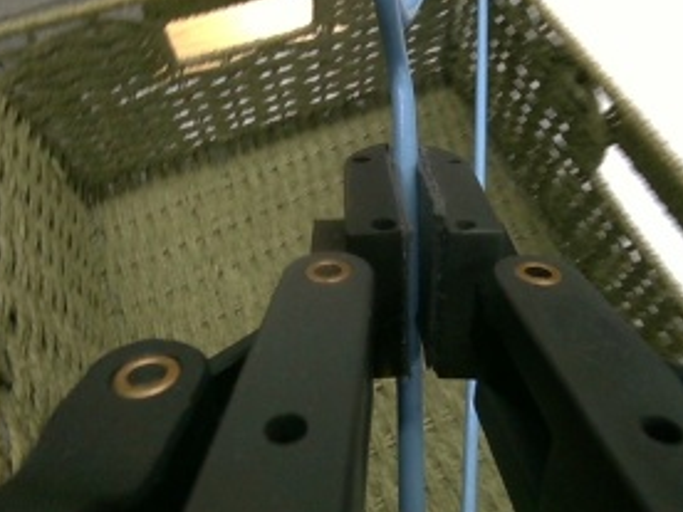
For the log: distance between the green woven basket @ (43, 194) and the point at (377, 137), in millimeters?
194
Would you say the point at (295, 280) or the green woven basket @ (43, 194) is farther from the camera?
green woven basket @ (43, 194)
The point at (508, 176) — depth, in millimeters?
324
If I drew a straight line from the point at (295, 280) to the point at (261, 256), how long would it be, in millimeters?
236
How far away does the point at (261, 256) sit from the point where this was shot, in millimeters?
311
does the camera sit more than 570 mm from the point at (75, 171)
no
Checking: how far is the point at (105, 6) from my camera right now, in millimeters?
252
